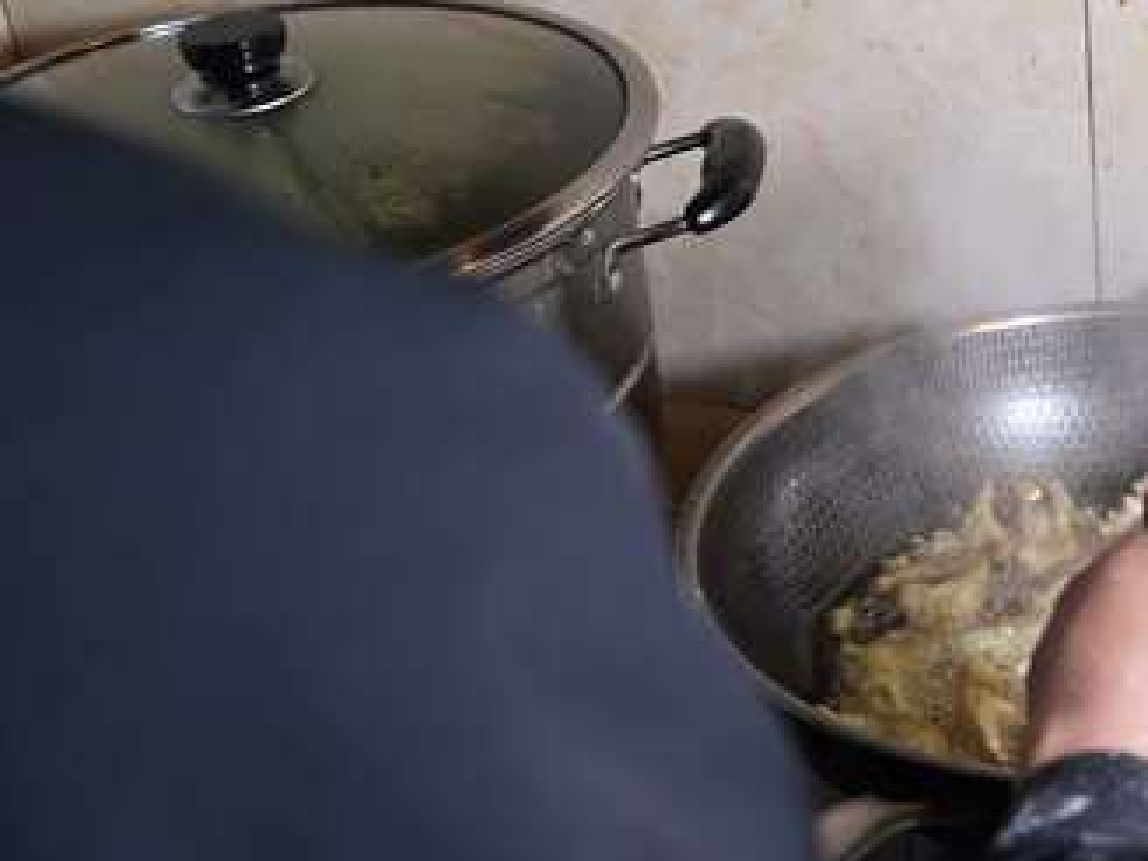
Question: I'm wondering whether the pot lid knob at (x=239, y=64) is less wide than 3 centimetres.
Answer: No

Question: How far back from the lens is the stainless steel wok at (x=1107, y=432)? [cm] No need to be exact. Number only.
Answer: 134

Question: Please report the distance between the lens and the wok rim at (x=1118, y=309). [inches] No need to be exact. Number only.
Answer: 52

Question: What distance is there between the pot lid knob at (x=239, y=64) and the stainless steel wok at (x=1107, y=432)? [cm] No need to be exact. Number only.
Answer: 38

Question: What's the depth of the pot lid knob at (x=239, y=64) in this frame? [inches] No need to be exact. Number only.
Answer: 51

